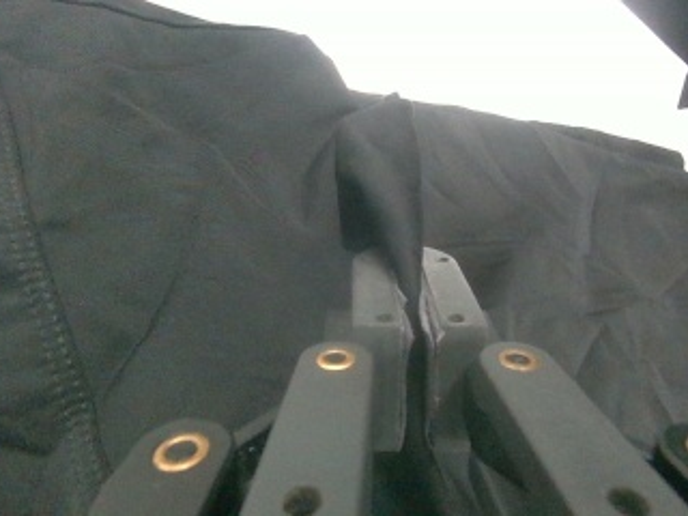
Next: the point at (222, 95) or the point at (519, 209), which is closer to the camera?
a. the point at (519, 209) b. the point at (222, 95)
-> b.
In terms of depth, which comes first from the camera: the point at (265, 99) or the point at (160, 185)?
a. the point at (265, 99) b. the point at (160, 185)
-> b.
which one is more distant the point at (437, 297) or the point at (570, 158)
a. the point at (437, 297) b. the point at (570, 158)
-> b.
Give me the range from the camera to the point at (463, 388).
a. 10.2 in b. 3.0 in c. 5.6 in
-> b.
